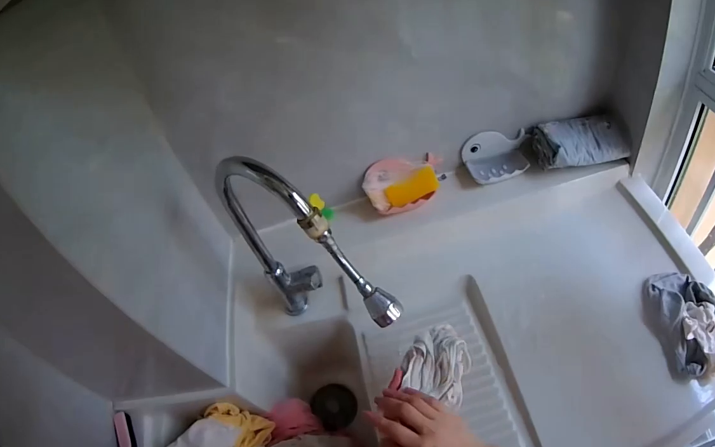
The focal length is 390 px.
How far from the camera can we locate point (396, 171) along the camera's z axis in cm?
77.7

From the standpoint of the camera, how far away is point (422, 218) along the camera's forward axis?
0.752 m

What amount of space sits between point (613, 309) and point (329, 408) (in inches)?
24.78

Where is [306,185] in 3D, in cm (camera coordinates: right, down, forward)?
(-10.0, -7.5, 76.4)

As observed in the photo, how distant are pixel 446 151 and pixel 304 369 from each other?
58.5 centimetres

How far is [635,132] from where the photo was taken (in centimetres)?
65.1

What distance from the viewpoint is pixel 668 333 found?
0.482 meters

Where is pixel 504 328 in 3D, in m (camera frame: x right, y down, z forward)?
(0.248, 0.181, 0.618)

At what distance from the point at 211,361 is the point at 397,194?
0.468 m

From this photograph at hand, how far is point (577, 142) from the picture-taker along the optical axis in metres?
0.710

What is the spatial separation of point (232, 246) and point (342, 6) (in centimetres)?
55.5

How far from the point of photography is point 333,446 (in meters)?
0.657

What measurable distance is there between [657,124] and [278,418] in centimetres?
98.0

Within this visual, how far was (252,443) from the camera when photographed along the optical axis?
0.629m

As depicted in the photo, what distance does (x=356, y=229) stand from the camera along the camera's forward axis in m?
0.775

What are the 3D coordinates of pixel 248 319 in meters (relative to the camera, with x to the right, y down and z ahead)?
(-0.221, 0.188, 0.745)

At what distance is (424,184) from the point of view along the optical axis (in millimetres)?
765

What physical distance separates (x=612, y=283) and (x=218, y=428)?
75.8 cm
